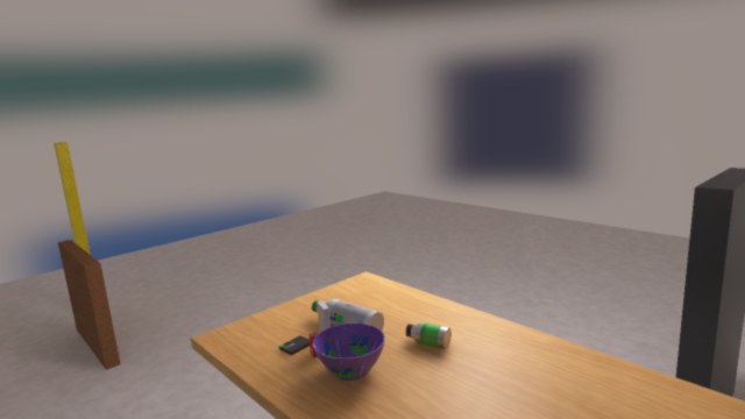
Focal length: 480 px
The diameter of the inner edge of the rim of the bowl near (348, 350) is 15 centimeters.
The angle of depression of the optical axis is 13 degrees.
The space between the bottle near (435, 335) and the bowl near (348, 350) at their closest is 10 centimeters.
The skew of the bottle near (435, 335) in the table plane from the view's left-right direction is 29 degrees.
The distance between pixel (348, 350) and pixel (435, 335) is 20 centimeters.
